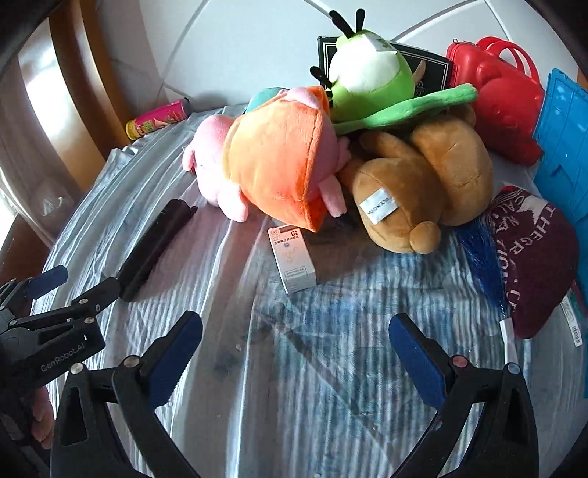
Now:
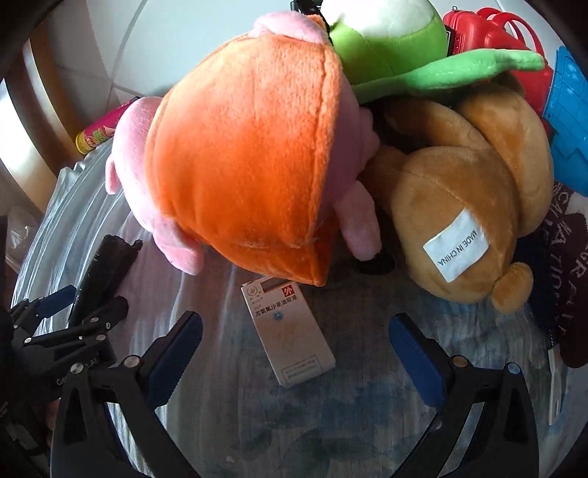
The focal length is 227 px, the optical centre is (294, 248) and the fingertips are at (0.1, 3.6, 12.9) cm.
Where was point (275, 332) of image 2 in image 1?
[284, 253]
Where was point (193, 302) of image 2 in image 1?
[233, 243]
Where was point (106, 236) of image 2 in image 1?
[173, 200]
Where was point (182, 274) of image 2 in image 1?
[230, 223]
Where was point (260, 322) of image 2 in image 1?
[276, 247]
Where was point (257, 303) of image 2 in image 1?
[275, 238]
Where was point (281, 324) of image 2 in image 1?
[287, 248]
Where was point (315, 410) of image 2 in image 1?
[301, 312]
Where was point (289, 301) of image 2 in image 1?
[293, 238]
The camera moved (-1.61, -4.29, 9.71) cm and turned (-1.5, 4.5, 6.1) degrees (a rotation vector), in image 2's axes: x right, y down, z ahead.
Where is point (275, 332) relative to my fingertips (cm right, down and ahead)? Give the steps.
Same point in image 1: (284, 253)
Lens distortion: small
Corrected for the turn = (284, 253) rotated by (1.5, -4.5, -6.1) degrees = (266, 249)
Disparity in y = 249 − 332 = -83 px
Pixels from centre = 249 − 248 = 1 px
Depth = (focal length × move down − pixels from centre × move ahead) ÷ disparity = (227 × (-4.29) − 1 × 9.71) ÷ (-83) = (-973.83 − 9.71) ÷ (-83) = -983.54 ÷ (-83) = 11.8 cm
Right of the camera ≈ -1.0 cm
Down from the camera ≈ 4.7 cm
Offset = (right, down, depth) − fingertips = (-1.0, 4.7, 11.8) − (0.1, 3.6, 12.9) = (-1.1, 1.1, -1.1) cm
If I closed now, would that point be between the fingertips? yes
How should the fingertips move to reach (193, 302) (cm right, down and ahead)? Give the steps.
Same point in image 1: (233, 243)
Lens distortion: too large to triangulate
Depth by eye ≈ 14.8 cm
Right of the camera ≈ -7.2 cm
Down from the camera ≈ 3.8 cm
Offset = (right, down, depth) − fingertips = (-7.2, 3.8, 14.8) − (0.1, 3.6, 12.9) = (-7.3, 0.2, 1.9) cm
If I closed now, would that point be between the fingertips? no
